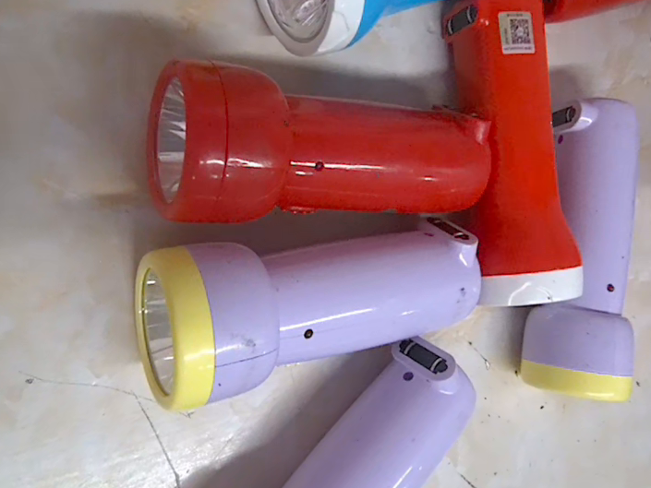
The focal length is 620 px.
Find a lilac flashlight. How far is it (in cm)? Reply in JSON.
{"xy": [579, 336], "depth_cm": 25.6}
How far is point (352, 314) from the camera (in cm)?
20.2
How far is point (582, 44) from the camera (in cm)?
30.1
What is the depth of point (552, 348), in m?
0.260
